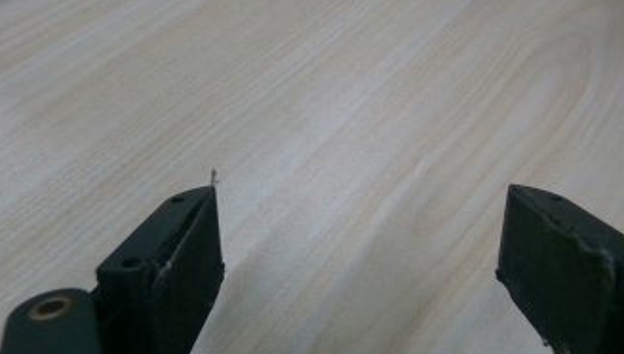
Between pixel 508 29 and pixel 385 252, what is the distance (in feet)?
0.394

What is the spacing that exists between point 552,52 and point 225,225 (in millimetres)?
153

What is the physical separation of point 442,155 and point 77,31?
145 mm

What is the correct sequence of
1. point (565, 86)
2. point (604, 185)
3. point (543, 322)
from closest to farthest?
point (543, 322), point (604, 185), point (565, 86)

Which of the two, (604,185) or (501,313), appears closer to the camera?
(501,313)

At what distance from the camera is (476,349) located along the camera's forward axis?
0.370ft

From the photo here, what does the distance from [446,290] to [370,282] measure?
2.3cm

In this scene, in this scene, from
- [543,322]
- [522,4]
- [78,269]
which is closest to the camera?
[543,322]

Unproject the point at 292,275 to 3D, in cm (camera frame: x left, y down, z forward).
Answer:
(0.6, 2.9, 12.0)

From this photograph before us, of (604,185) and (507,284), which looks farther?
(604,185)

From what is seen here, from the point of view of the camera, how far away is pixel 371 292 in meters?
0.119

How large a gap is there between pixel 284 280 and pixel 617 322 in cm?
8.1

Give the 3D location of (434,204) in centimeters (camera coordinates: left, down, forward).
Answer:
(-4.1, 0.9, 13.4)

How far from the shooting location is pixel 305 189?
0.134 metres

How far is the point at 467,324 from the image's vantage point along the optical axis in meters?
0.116

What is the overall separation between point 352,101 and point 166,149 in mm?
68

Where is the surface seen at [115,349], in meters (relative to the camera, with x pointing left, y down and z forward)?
(0.030, 0.026, 0.063)

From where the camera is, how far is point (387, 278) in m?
0.121

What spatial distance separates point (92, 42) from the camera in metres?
0.158

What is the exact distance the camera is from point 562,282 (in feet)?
0.235

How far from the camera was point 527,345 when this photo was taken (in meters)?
0.114

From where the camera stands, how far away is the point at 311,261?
12.3 cm

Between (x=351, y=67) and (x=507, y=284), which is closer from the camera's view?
(x=507, y=284)
